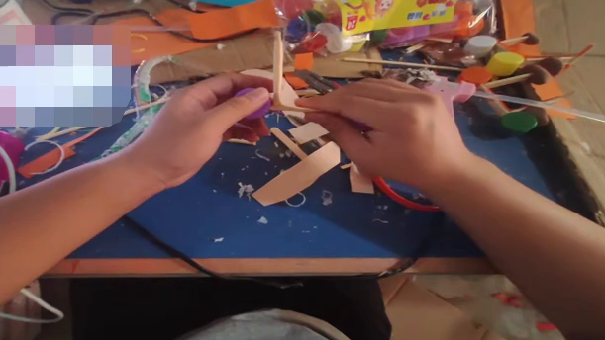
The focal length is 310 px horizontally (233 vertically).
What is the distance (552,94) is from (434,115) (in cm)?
33.5

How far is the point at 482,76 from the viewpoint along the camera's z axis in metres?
0.427

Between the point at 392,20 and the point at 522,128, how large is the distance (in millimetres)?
224

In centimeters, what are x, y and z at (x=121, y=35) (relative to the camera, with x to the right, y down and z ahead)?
(-20.6, -20.3, 31.7)

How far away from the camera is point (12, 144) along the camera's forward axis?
255 mm

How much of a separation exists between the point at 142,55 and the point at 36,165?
0.682 ft

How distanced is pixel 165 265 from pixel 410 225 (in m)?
0.231

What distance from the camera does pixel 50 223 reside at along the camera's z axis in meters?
0.191

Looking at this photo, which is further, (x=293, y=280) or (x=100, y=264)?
(x=293, y=280)

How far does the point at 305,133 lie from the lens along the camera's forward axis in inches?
13.77

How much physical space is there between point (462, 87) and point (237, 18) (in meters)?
0.286

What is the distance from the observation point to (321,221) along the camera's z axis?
30.7cm

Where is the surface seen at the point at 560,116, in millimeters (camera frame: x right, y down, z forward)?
(301, -86, 441)

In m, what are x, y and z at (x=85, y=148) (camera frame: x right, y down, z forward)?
(-0.225, -0.029, 0.287)

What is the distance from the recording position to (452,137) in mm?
257

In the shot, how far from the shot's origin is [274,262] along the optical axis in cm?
28.2

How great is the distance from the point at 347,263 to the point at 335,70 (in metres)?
0.297

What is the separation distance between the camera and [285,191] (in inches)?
12.14

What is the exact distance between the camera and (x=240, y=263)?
274mm
